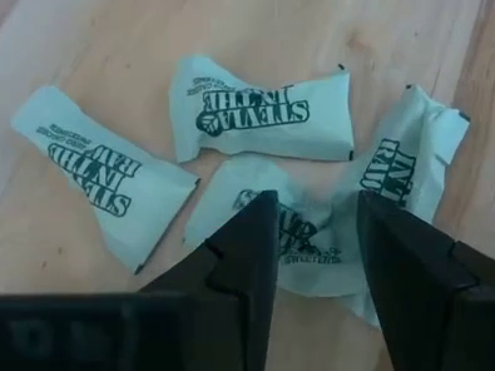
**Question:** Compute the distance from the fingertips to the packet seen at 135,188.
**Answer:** roughly 2.2 inches

